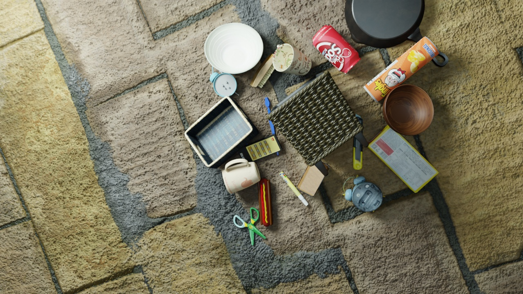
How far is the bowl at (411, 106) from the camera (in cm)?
108.8
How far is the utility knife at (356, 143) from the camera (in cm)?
114.4
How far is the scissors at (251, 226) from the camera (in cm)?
122.0
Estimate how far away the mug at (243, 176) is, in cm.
116.4
